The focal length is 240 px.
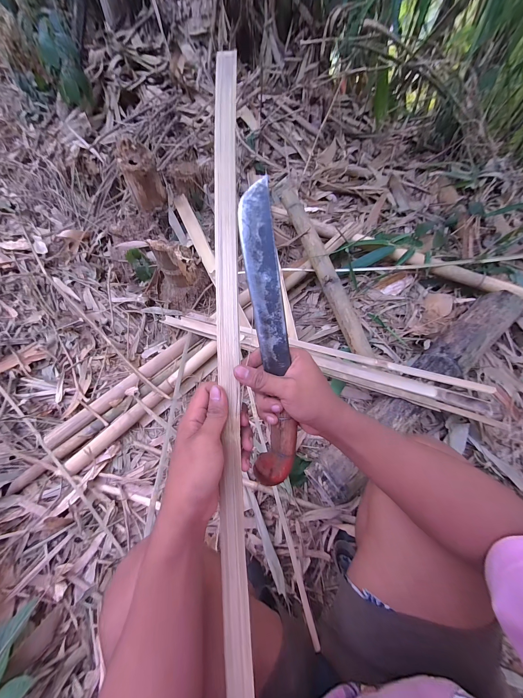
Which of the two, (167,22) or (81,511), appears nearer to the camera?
(81,511)

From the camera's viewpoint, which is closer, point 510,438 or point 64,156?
point 510,438

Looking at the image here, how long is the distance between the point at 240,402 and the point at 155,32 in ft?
6.320

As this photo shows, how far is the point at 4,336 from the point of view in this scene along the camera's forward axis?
89.0cm

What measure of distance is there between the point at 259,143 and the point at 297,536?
1.442 m

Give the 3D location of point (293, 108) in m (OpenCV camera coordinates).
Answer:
(0.152, -1.134, 1.152)

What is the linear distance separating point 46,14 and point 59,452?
229.0 centimetres

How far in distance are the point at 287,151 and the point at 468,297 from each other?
37.92 inches

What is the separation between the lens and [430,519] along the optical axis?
257 mm

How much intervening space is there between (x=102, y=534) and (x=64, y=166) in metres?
1.544

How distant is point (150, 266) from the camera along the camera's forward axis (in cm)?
97.0

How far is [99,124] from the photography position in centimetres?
119.7

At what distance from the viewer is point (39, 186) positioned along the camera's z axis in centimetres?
118.5

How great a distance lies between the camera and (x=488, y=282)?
824 mm

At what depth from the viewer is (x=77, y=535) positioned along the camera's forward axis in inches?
23.63

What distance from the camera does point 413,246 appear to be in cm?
92.8

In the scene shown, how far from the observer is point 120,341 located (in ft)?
3.059

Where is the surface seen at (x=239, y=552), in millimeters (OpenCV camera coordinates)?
(-23, 206, 247)

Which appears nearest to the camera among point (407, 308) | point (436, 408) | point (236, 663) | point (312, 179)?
point (236, 663)

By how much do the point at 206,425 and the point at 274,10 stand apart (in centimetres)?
198.9

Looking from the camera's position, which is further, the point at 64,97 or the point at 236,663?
the point at 64,97

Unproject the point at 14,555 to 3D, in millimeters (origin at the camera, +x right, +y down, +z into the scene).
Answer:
(-580, 484, 573)

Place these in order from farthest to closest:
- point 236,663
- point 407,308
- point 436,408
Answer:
point 407,308
point 436,408
point 236,663
